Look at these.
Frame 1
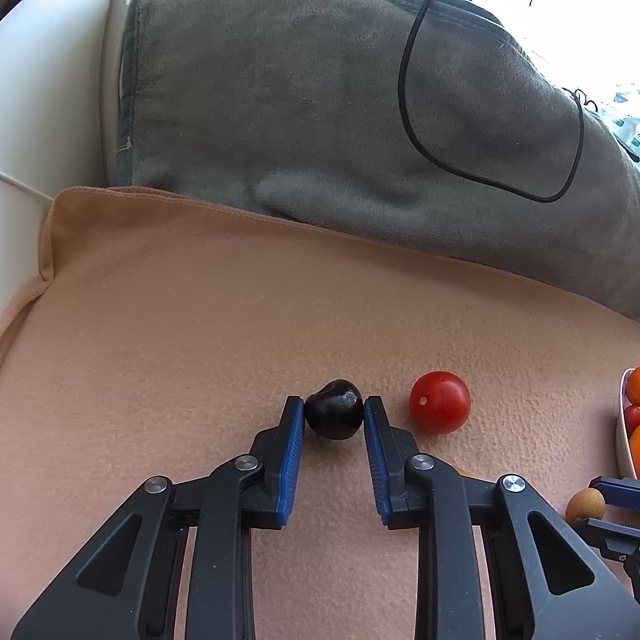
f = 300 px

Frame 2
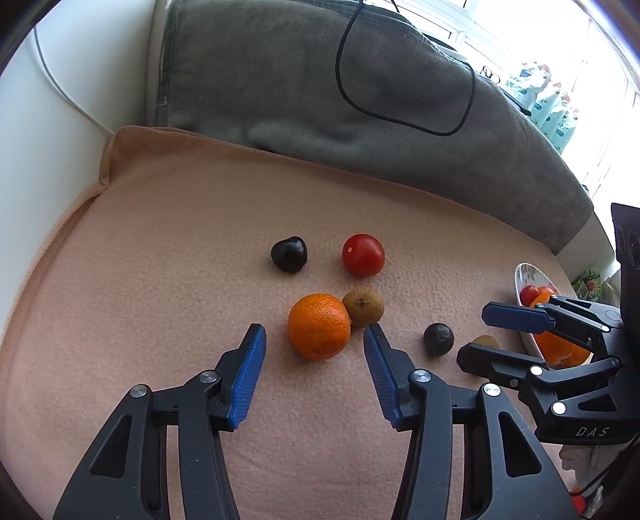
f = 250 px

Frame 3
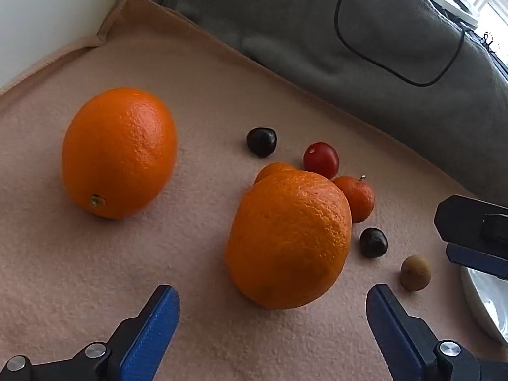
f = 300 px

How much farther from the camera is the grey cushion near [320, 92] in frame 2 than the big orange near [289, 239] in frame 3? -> 7.4cm
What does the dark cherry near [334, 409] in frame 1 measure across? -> 2.5cm
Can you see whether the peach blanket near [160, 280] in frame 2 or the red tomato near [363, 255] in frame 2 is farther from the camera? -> the red tomato
